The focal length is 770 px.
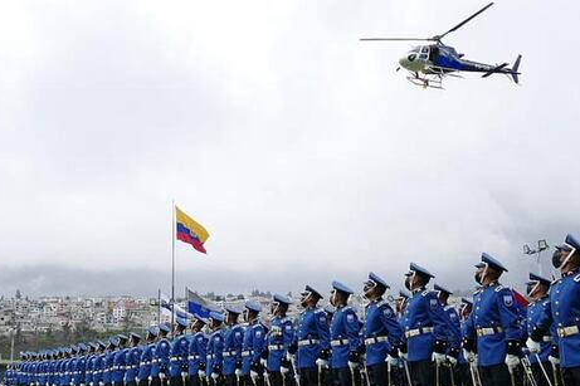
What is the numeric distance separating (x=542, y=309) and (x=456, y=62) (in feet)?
83.5

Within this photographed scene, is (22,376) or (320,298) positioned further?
(22,376)

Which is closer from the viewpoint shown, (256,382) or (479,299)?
(479,299)

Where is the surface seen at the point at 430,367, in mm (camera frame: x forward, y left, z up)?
(12339, -2224, -2767)

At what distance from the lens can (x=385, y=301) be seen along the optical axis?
14.2 m

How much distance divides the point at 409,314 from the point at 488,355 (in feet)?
5.91

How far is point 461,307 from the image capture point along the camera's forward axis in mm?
18995

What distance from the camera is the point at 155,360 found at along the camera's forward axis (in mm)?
23695

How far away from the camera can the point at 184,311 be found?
33218 mm

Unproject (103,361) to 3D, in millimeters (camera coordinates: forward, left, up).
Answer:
(27381, 6624, -5998)

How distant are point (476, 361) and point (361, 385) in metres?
6.61

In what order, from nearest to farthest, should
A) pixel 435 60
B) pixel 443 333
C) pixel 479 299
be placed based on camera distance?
1. pixel 479 299
2. pixel 443 333
3. pixel 435 60

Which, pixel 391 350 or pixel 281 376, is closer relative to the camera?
pixel 391 350

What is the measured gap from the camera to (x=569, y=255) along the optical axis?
33.4 ft

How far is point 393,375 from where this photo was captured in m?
18.2

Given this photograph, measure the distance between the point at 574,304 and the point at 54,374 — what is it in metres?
26.7

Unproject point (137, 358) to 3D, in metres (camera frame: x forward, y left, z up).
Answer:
(25.22, 4.98, -5.44)

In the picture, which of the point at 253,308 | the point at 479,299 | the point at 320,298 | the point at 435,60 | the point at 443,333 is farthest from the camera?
the point at 435,60

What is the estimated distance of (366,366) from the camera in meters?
14.0

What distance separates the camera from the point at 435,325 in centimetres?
1280

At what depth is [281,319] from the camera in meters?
17.5

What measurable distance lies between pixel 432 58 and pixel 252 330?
20305 millimetres

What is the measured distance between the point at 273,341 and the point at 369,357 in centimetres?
410
